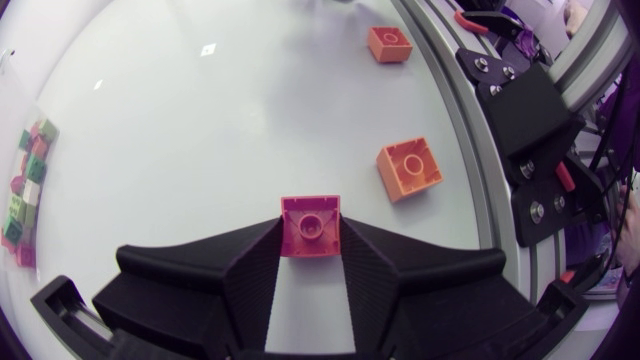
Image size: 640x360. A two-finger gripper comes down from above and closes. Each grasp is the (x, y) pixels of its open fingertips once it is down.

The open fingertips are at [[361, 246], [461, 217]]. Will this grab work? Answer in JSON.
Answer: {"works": false, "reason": "misses"}

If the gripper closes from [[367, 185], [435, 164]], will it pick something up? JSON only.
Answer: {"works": true}

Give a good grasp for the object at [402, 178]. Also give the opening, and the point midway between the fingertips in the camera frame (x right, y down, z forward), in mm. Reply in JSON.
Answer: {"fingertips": [[360, 186], [440, 163]], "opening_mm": 64, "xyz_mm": [62, 7, 141]}

